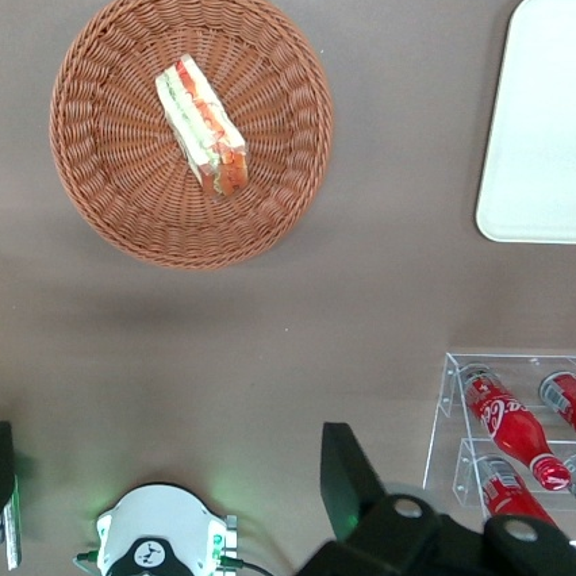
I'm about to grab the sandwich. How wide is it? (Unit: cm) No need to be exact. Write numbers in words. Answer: Five centimetres.
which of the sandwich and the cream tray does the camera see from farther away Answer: The cream tray.
